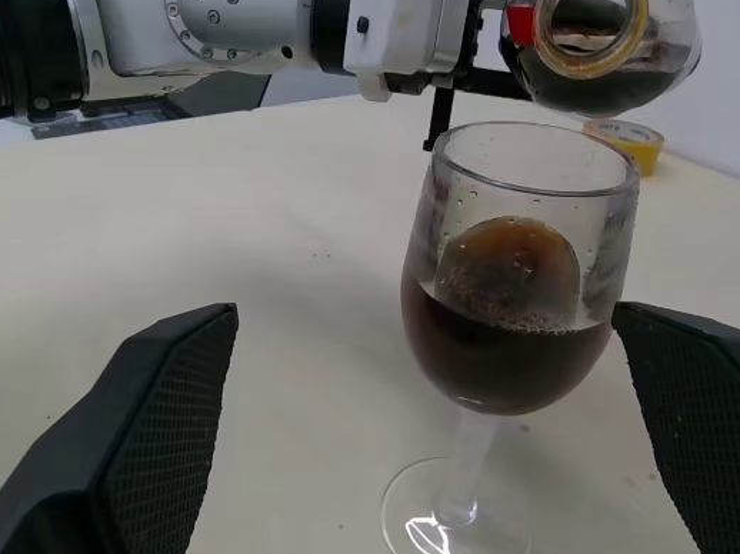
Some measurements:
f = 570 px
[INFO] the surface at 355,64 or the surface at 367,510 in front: the surface at 355,64
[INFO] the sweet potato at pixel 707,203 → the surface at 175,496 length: no sweet potato visible
